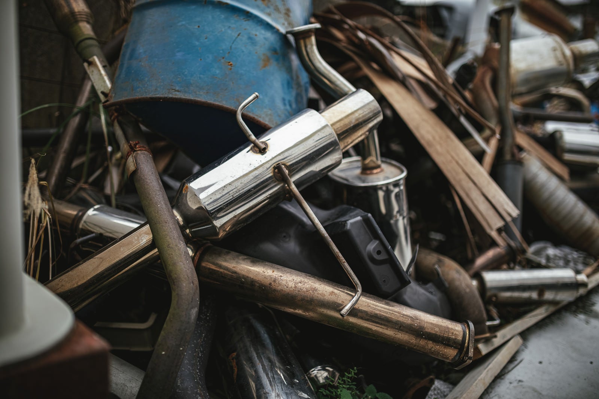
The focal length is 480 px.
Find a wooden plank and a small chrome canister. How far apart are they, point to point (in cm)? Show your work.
Wooden plank: at (449, 155), depth ≈ 112.7 cm
Small chrome canister: at (379, 199), depth ≈ 90.6 cm
Difference across the image ≈ 22.4 cm
Depth difference = 112.7 - 90.6 = 22.1 cm
Straight-line distance = sqrt(difference across the image^2 + depth difference^2) = sqrt(22.4^2 + 22.1^2) = 31.5 cm
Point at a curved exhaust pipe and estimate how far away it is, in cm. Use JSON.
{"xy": [455, 288], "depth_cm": 97.2}
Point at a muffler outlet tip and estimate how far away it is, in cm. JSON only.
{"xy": [353, 117], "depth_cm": 82.6}
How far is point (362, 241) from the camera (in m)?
0.770
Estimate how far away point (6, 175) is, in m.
0.437
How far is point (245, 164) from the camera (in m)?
0.738
